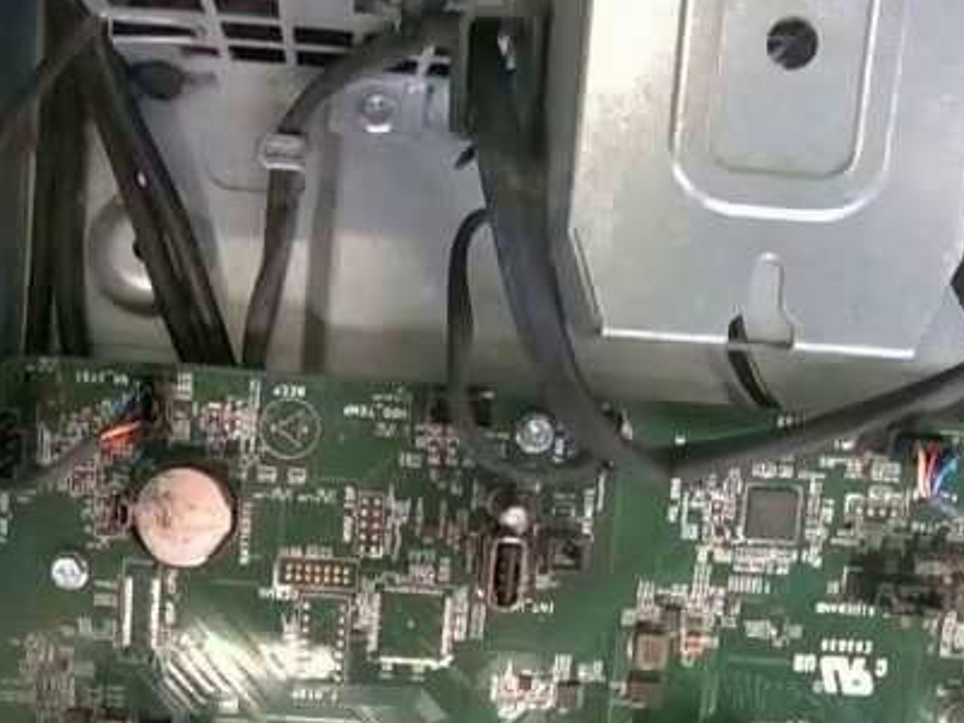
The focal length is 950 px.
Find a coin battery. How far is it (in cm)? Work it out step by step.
Location: (183, 515)
Edges: (147, 551), (217, 481)
Size in the image = sqrt((217 - 147)^2 + (551 - 481)^2) = 99 px
True size: about 2.0 cm
Depth = focal length * true size / size in the image = 950 * 2.0 / 99 = 19.2 cm
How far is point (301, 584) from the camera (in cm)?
20.2
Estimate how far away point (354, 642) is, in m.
0.204
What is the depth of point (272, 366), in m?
0.212
